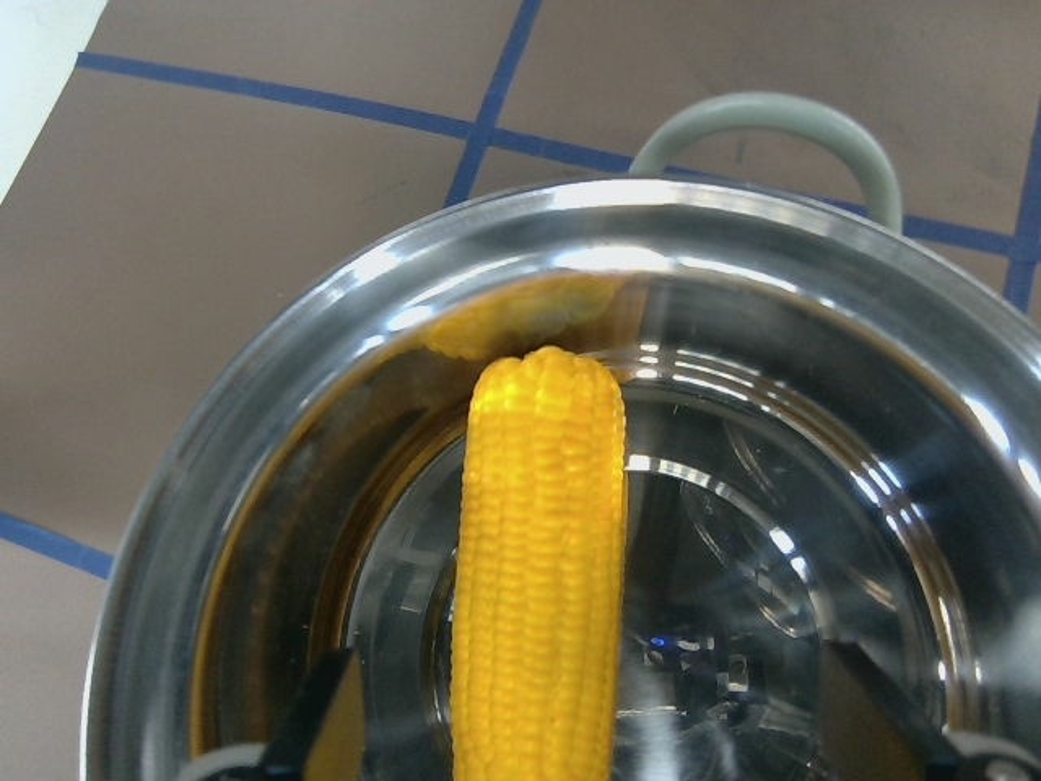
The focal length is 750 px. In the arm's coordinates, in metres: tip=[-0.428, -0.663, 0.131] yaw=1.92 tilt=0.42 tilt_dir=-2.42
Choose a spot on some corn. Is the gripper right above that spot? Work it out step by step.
Corn: pixel (537, 622)
Going straight down, the gripper lands at: (597, 653)
Offset right in the image ≈ -0.015 m
Offset up in the image ≈ 0.009 m
Image right, in the arm's axes = (cos(yaw), sin(yaw)) = (cos(1.92), sin(1.92)) = (-0.342, 0.940)
Image up, in the arm's axes = (-sin(yaw), cos(yaw)) = (-0.940, -0.342)
Move = offset right × image right + offset up × image up = -0.015 × (-0.342, 0.940) + 0.009 × (-0.940, -0.342) = (-0.003, -0.017) m
Target = tip + move = (-0.428, -0.663) + (-0.003, -0.017) = (-0.431, -0.680) m
Length of the move = √((-0.003)² + (-0.017)²) = 0.017 m
Lined up (within 0.02 m)? 0.017 < 0.02, so yes
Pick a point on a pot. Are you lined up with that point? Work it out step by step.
Pot: pixel (833, 394)
Going straight down, the gripper lands at: (597, 653)
Offset right in the image ≈ 0.067 m
Offset up in the image ≈ 0.067 m
Image right, in the arm's axes = (cos(yaw), sin(yaw)) = (cos(1.92), sin(1.92)) = (-0.342, 0.940)
Image up, in the arm's axes = (-sin(yaw), cos(yaw)) = (-0.940, -0.342)
Move = offset right × image right + offset up × image up = 0.067 × (-0.342, 0.940) + 0.067 × (-0.940, -0.342) = (-0.086, 0.040) m
Target = tip + move = (-0.428, -0.663) + (-0.086, 0.040) = (-0.514, -0.623) m
Length of the move = √((-0.086)² + 0.040²) = 0.095 m
Lined up (within 0.02 m)? 0.095 ≥ 0.02, so no
